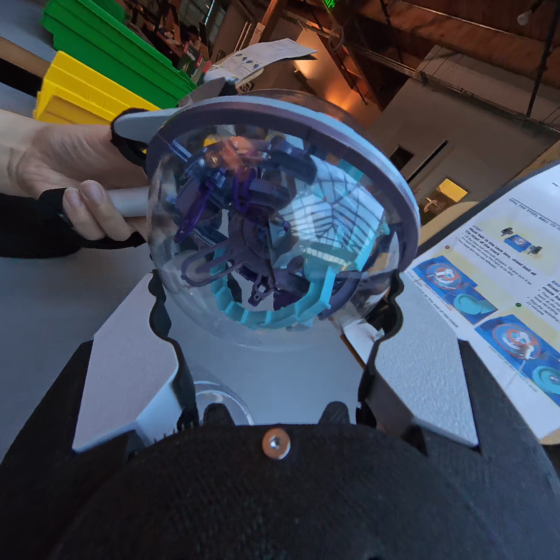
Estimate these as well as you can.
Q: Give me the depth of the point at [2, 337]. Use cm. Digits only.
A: 17.8
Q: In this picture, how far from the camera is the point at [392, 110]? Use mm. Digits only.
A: 4541
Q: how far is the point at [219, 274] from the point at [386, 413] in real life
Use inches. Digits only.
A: 3.6
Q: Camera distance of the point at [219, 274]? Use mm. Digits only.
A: 120
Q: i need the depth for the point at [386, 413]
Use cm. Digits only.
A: 6.6
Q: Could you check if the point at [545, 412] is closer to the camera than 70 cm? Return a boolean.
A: true
